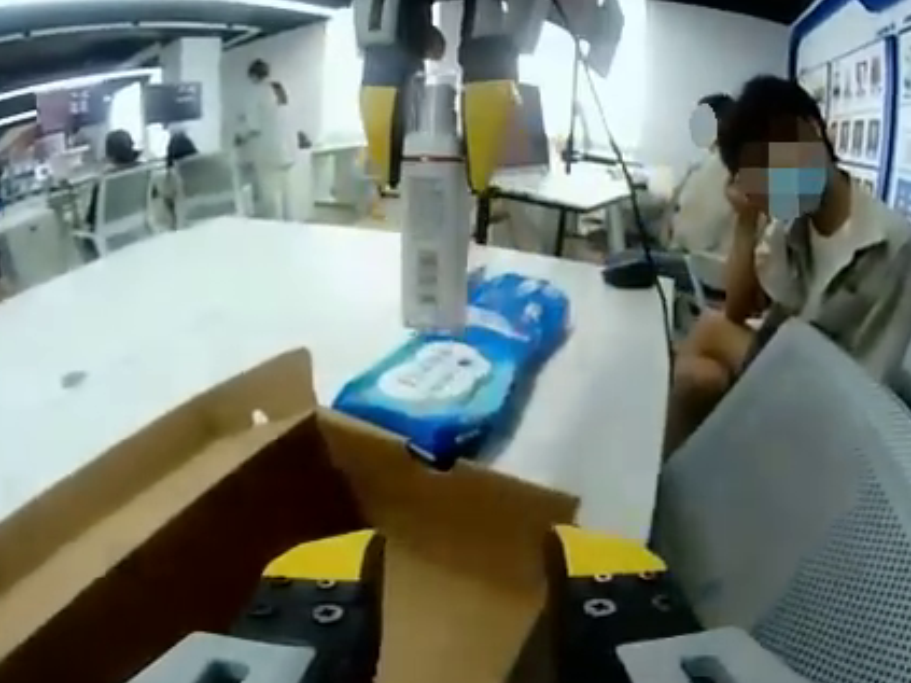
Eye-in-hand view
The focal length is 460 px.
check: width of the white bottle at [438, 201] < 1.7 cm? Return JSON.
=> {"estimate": false}
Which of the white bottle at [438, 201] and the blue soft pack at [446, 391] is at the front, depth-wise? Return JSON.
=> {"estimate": "white bottle"}
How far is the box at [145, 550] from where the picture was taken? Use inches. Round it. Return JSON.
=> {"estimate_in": 6}
